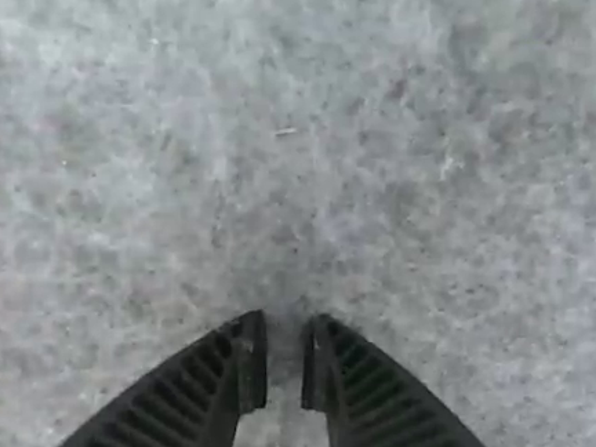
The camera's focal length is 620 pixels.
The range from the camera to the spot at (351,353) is 110 millimetres.
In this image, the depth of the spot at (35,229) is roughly 117 millimetres.
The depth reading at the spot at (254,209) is 117 millimetres.
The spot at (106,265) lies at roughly 119 millimetres from the camera.
